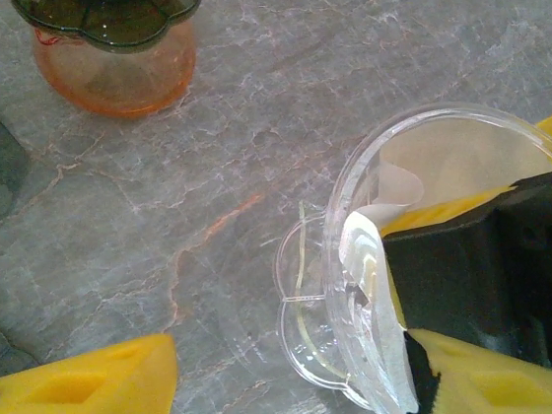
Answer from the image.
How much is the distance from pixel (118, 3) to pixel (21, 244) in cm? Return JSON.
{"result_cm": 15.4}
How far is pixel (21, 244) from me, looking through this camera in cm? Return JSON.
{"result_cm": 23.8}
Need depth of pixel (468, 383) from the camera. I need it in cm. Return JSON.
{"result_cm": 6.6}
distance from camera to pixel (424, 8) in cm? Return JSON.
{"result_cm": 38.7}
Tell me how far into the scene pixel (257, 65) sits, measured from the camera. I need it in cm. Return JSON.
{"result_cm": 31.5}
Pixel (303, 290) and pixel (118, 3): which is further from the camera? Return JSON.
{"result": "pixel (303, 290)"}
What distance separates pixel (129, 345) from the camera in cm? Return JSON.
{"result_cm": 8.5}
